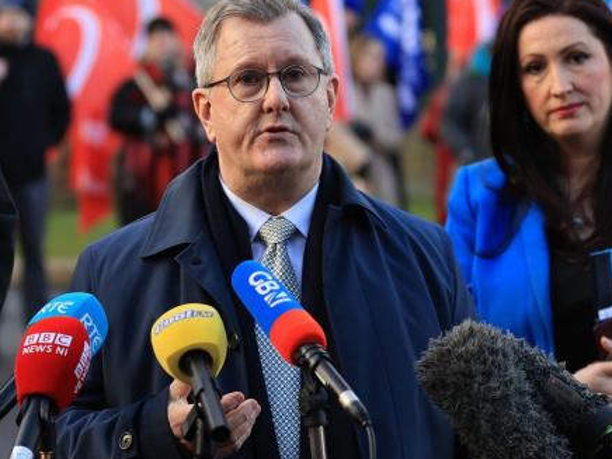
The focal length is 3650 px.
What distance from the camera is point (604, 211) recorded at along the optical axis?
7.74 metres

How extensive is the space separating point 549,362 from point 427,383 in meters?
0.30

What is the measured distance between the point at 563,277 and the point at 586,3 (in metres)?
0.61

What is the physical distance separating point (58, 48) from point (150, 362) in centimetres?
1910

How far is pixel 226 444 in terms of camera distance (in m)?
5.32

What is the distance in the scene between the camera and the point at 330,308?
626 cm

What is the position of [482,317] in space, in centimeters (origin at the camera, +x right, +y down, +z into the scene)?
(37, 19, 773)

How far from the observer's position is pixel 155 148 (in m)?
23.5

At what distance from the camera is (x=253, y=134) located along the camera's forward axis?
20.8 ft

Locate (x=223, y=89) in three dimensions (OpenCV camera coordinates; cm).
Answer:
(-15, -25, 644)

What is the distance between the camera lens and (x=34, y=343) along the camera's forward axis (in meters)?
5.30

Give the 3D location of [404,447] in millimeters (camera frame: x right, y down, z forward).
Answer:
(169, 372, 6236)

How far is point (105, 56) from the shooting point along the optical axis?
82.3 ft

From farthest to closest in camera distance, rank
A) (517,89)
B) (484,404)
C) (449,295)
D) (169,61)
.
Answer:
(169,61) > (517,89) > (449,295) > (484,404)

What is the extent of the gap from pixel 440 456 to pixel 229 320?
48 centimetres

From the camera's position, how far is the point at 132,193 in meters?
23.8

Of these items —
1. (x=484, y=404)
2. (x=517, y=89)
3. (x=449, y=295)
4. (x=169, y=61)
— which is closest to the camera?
(x=484, y=404)

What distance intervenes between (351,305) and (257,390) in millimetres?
228

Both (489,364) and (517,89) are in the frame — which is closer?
(489,364)

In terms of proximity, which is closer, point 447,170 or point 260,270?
point 260,270

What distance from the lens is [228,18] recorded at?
649 cm

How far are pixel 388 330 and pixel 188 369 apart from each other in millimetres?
977

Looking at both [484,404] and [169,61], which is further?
[169,61]
